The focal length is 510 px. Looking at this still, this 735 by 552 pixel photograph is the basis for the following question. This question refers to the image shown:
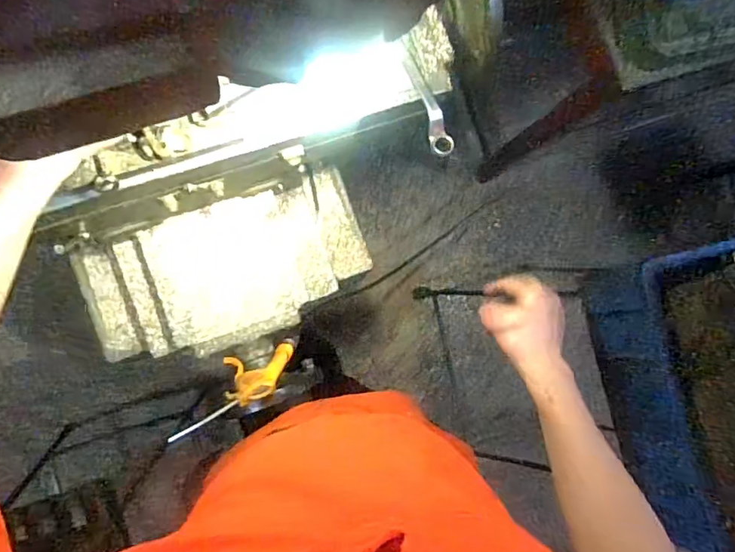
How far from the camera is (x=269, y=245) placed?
2.392 feet

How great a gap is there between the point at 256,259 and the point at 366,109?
0.265 m

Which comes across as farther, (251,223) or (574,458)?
(251,223)

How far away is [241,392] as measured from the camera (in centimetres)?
63.5

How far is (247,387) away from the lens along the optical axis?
0.641 m

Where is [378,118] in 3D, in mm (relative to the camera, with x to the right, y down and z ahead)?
(12, -182, 600)

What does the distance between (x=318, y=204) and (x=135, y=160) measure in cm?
32.6

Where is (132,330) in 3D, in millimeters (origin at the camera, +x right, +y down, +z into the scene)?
(-346, 80, 734)

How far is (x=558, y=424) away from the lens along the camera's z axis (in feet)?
1.642

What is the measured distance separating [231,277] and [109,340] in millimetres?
203

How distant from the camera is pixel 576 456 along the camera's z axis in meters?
0.487

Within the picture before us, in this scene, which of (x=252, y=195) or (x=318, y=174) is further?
(x=318, y=174)

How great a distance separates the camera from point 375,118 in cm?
59.6

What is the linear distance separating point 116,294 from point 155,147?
1.041ft

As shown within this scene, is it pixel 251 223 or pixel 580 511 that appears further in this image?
pixel 251 223

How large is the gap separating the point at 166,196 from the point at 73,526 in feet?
1.594

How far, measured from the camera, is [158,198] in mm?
595

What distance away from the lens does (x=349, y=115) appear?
0.587 metres

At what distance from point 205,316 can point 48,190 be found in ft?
1.074

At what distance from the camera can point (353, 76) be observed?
58.4cm

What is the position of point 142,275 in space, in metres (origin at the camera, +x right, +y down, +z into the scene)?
(-0.320, -0.001, 0.710)

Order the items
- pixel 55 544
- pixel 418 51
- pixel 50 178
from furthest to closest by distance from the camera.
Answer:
pixel 55 544 → pixel 418 51 → pixel 50 178

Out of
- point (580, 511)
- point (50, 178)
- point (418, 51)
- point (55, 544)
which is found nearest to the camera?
point (50, 178)
